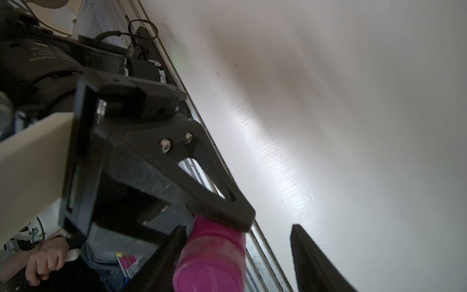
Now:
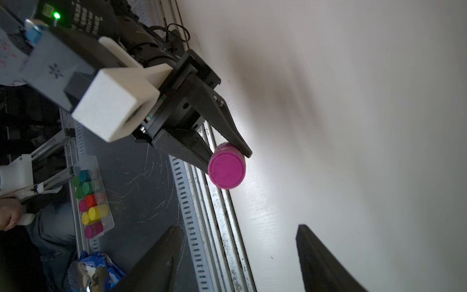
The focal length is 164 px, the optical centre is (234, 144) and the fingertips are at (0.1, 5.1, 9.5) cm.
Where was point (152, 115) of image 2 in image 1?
[73, 200]
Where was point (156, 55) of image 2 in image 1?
[60, 94]
